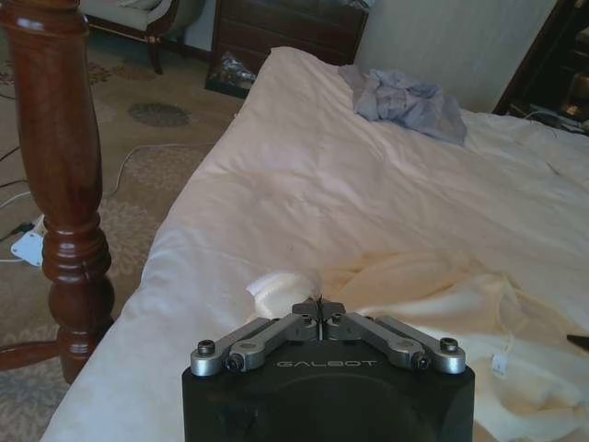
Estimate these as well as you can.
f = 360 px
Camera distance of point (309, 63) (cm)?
147.6

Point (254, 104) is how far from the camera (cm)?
95.7

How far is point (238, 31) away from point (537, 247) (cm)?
280.5

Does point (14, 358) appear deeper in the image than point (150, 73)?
no

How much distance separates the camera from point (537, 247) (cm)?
74.2

